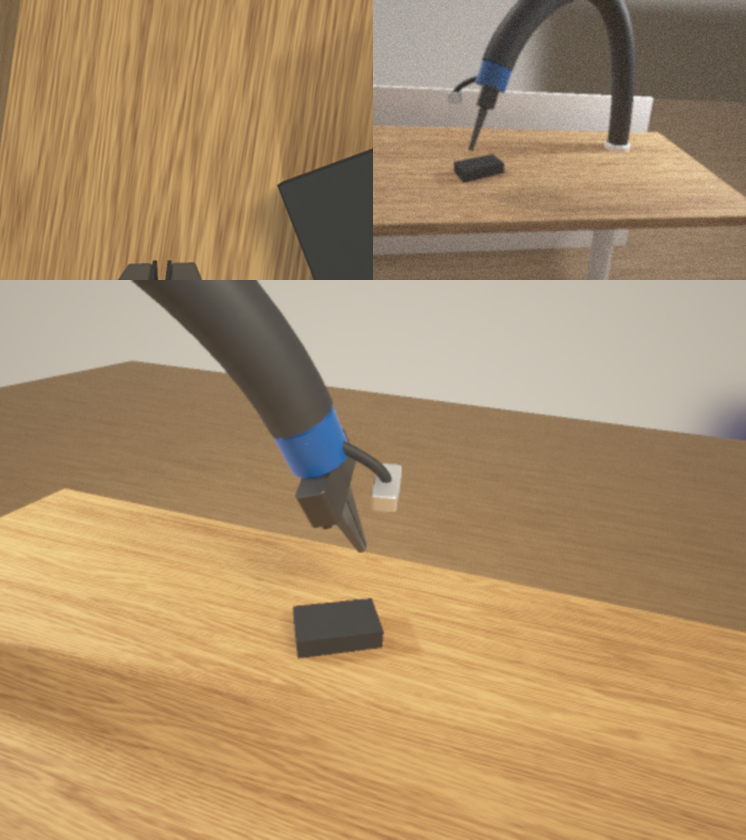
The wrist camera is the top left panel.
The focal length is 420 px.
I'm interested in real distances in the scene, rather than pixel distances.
how far between point (48, 273) and point (106, 54)
Answer:
Roughly 5 in
How far into the scene is point (200, 0), counting from the camera?
Answer:
Roughly 8 in
Please tell me the depth of point (40, 97) as seen from the camera.
Answer:
Roughly 9 in
